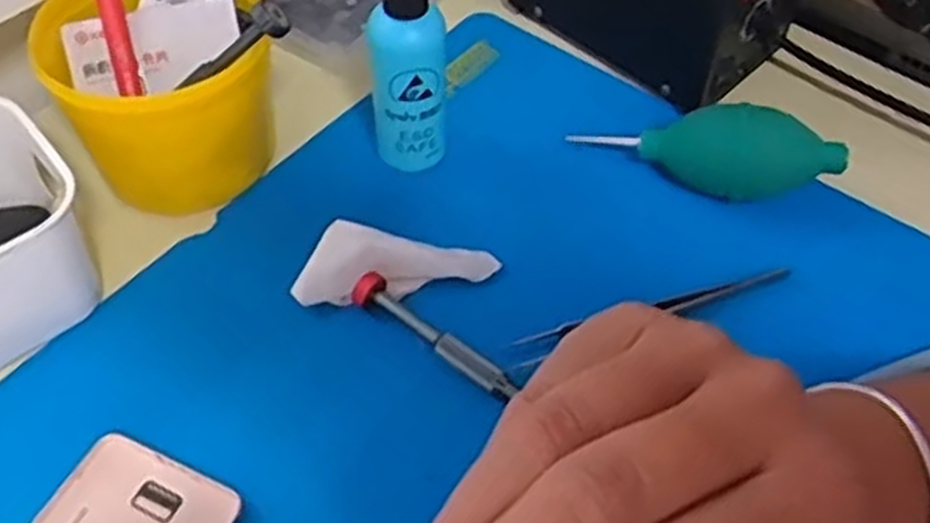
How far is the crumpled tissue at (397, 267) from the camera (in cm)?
44.6
